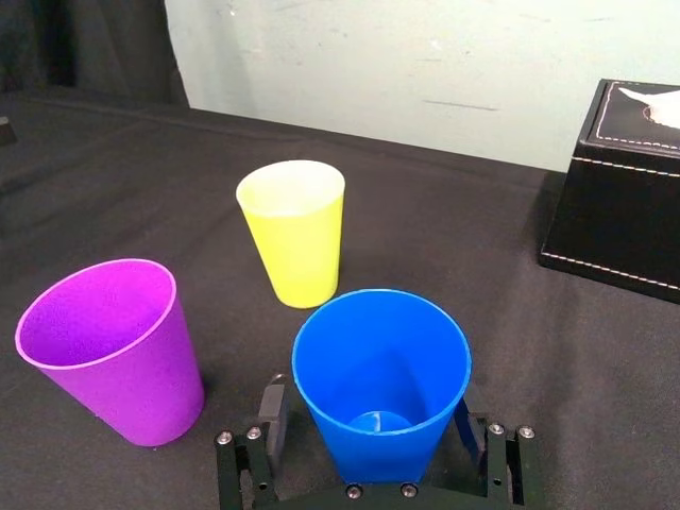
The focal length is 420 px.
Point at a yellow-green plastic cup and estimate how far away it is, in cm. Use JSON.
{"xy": [294, 235], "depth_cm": 23.3}
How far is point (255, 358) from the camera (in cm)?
25.3
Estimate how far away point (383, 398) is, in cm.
21.0
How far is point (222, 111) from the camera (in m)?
0.949
